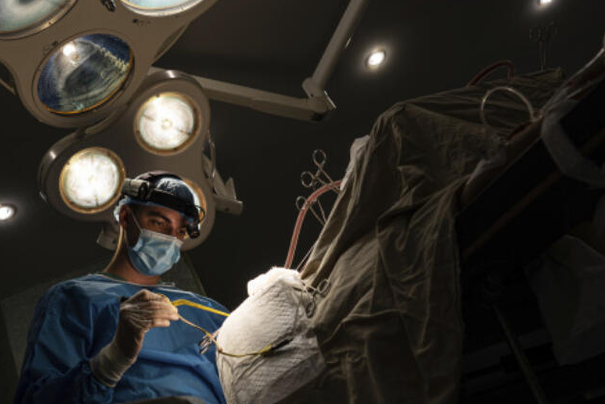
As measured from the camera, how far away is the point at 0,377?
12.5ft

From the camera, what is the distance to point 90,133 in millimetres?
2557

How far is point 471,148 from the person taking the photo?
191cm

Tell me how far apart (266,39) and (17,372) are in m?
1.95

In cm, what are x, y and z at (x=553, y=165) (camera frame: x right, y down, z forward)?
(47, -7, 155)

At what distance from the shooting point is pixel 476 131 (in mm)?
1935

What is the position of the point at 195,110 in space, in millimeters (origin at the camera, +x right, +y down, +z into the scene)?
(-382, -325, 2753)

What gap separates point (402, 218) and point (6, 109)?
5.72 ft

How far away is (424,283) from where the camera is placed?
176cm

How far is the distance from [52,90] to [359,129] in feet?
6.02

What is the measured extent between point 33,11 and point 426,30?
6.34ft

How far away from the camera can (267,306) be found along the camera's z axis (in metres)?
2.23

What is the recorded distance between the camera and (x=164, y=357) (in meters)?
2.63

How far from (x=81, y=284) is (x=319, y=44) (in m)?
1.42

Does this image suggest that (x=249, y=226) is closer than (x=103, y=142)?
No

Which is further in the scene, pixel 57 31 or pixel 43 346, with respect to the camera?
pixel 43 346

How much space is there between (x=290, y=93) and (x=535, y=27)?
1228 mm

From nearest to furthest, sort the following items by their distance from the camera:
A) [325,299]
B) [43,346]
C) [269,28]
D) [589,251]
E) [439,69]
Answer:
[589,251] < [325,299] < [43,346] < [269,28] < [439,69]

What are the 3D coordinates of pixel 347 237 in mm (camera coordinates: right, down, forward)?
(116, 92, 2100)

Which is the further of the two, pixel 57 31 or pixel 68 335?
pixel 68 335

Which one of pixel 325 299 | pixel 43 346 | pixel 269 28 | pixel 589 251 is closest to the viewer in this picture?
pixel 589 251

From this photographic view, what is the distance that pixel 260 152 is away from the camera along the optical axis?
147 inches

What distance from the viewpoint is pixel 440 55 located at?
373 cm
